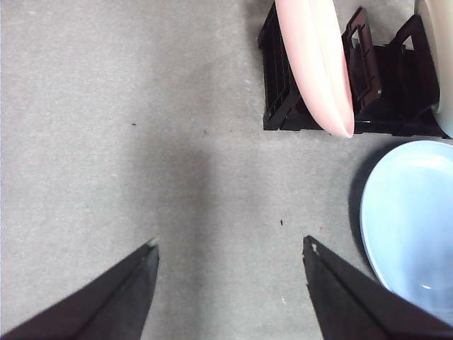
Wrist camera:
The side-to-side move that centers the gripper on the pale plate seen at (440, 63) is 18 centimeters right.
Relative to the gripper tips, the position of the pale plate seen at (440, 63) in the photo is higher.
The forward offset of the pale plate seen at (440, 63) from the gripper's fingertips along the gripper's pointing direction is 20 centimeters.
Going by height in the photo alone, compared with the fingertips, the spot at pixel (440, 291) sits lower.
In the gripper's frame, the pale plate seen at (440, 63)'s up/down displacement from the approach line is 6 centimeters up.
